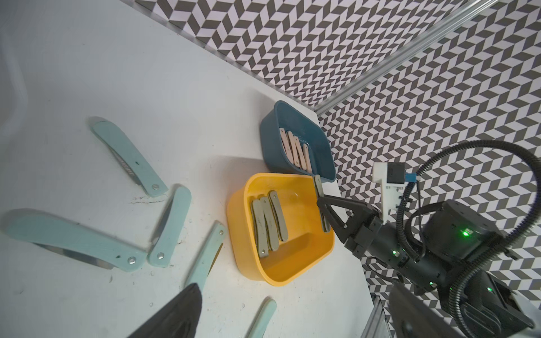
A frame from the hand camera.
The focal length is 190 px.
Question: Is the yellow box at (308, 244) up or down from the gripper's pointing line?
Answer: Down

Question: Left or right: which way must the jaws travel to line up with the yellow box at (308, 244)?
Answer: Right

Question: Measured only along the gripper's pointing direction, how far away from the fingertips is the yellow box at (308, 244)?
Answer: About 0.272 m

